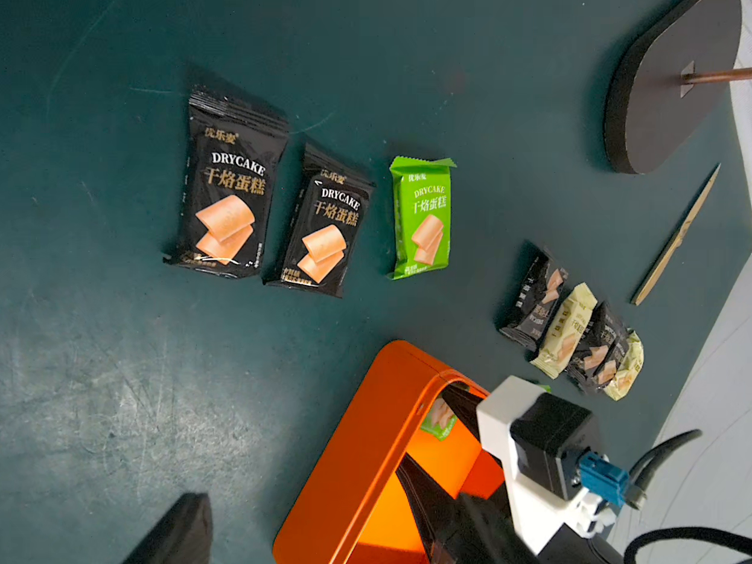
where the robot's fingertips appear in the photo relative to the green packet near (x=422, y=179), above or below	below
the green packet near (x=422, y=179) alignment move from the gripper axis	right: 2.2 in; up: 1.2 in
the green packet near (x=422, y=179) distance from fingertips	8.3 in
